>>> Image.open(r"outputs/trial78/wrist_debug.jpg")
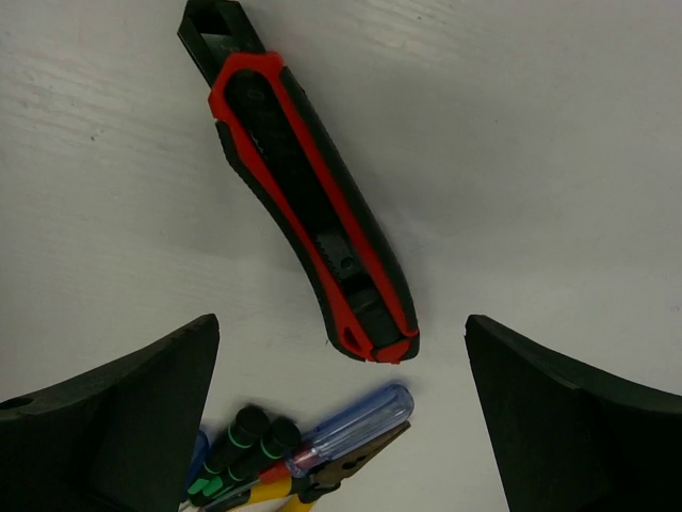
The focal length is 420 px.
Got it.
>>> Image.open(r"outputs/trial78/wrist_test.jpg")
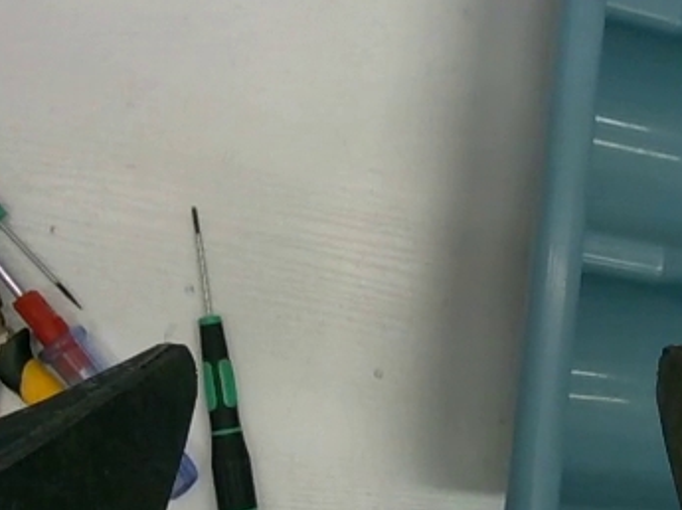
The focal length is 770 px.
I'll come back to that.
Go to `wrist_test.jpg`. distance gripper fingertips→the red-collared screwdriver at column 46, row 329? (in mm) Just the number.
221
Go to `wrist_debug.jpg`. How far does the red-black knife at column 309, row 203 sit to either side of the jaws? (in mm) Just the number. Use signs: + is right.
-10
